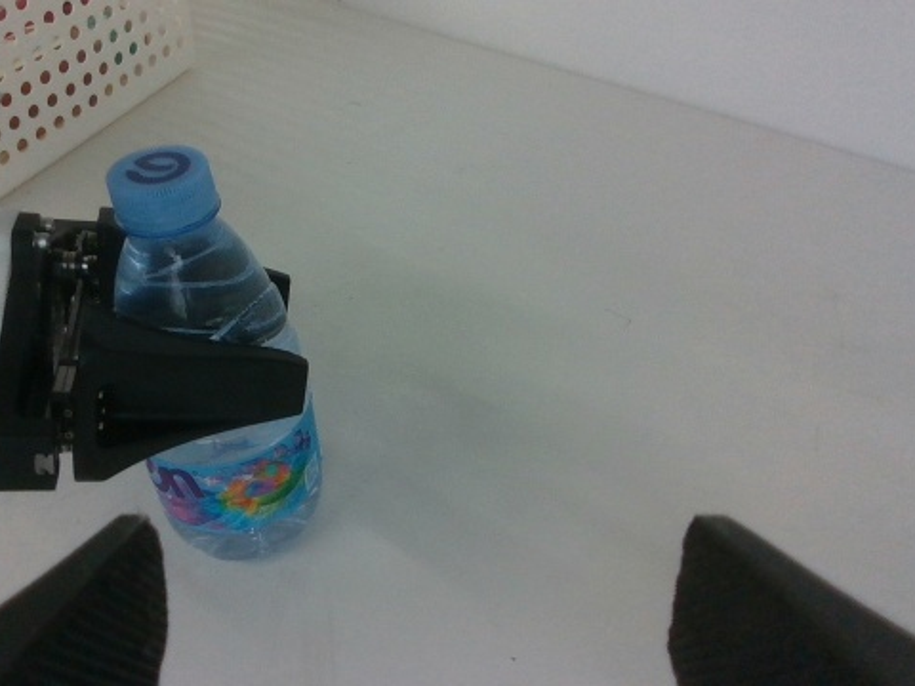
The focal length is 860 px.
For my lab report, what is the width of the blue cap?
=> 0.030 metres.
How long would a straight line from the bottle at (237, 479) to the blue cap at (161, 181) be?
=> 0.117 metres.
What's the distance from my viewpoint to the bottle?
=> 0.315 metres.
